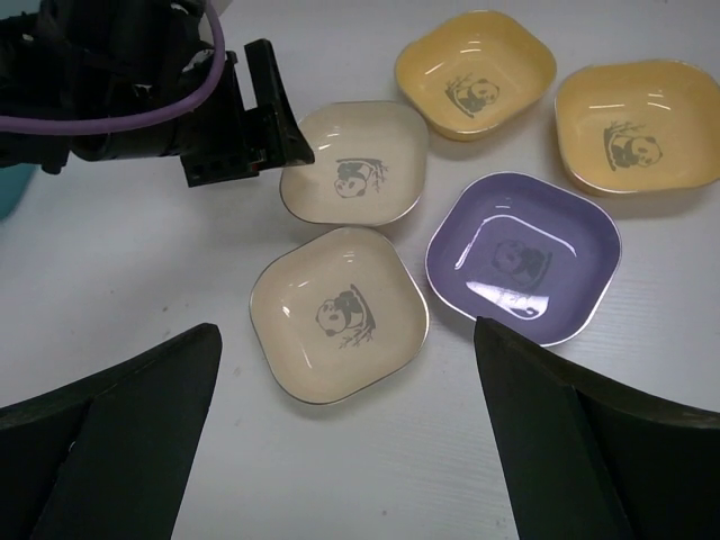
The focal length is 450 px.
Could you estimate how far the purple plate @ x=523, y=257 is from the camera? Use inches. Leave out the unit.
15.9
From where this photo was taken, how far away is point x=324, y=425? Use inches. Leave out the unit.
15.1
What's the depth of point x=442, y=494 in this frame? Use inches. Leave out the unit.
13.8
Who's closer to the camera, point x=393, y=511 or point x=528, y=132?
point x=393, y=511
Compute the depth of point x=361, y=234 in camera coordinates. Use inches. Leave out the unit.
16.5
